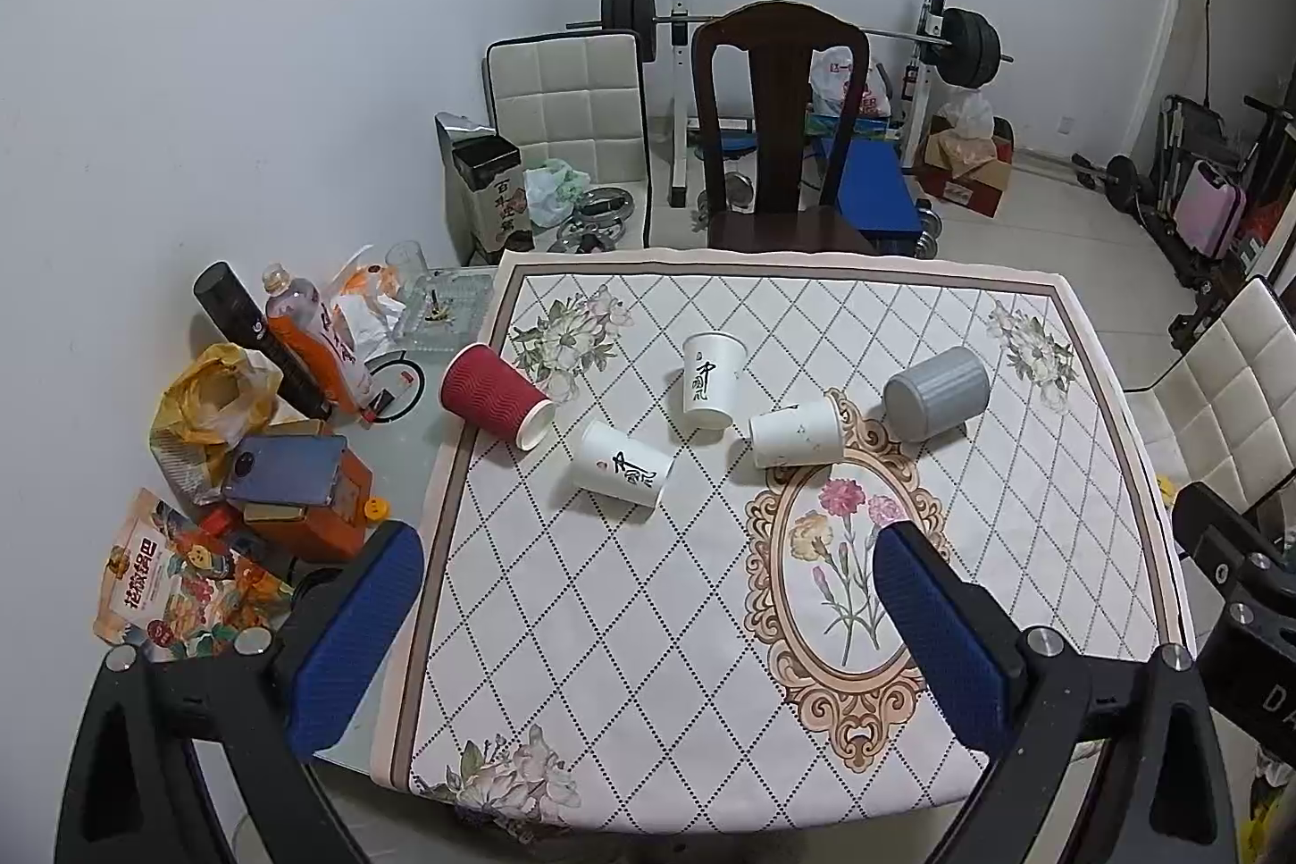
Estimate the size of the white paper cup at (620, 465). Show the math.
Real size ≈ 8.5 cm
Opposite edges: (579, 449), (664, 483)
Apparent size = √((664 − 579)² + (483 − 449)²) = 92 px
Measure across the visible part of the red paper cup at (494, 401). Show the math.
Real size ≈ 7.1 cm
Opposite edges: (479, 427), (515, 369)
Apparent size = √((515 − 479)² + (427 − 369)²) = 68 px
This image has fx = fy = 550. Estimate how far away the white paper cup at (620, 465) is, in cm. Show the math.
Depth = focal length × real size / apparent size = 550 × 8.5 / 92 = 50.8 cm
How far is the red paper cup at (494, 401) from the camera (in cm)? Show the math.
Depth = focal length × real size / apparent size = 550 × 7.1 / 68 = 57.4 cm
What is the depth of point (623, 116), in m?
1.297
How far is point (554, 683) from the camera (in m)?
0.428
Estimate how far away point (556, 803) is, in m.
0.355
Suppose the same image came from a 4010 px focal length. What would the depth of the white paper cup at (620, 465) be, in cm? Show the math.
Depth = focal length × real size / apparent size = 4010 × 8.5 / 92 = 370.5 cm
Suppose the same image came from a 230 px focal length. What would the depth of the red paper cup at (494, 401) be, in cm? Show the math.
Depth = focal length × real size / apparent size = 230 × 7.1 / 68 = 24.0 cm
